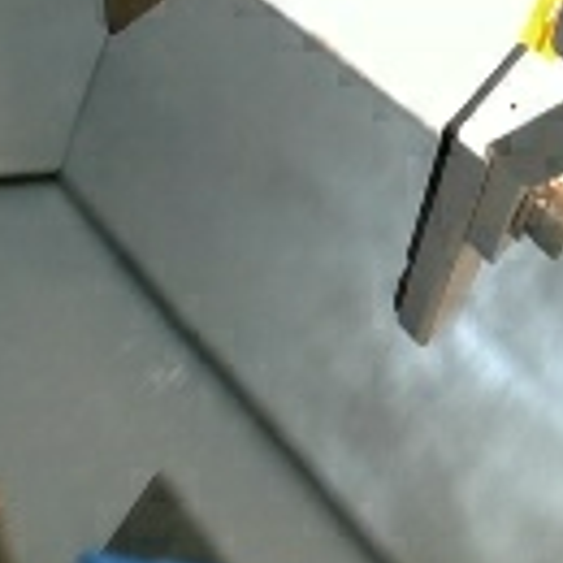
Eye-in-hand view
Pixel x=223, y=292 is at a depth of 46.4 centimetres.
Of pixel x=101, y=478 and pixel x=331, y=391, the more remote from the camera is pixel x=331, y=391.
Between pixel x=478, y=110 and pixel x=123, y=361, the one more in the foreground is pixel x=478, y=110.
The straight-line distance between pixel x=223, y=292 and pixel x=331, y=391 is 9.1 centimetres.
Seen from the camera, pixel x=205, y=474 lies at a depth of 38.3 centimetres.
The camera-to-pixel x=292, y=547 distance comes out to 37.6 centimetres.
